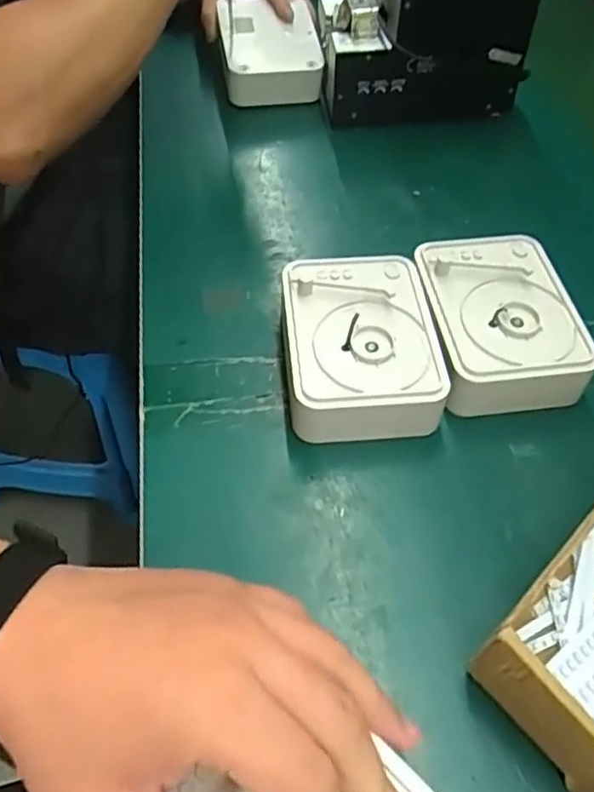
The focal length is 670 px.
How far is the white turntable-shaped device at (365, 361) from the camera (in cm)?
45.6
